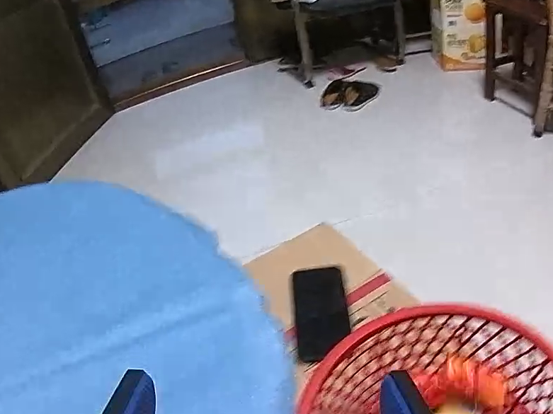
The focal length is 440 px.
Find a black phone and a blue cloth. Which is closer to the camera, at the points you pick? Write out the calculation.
Black phone: pixel (321, 315), depth ≈ 56.1 cm
Blue cloth: pixel (10, 315), depth ≈ 41.0 cm
Compare the depths: 41.0 < 56.1
Closer: blue cloth
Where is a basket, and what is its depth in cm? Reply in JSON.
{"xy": [341, 411], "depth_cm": 37.9}
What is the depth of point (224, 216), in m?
1.522
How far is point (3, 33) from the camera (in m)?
1.601
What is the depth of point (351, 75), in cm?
217.2
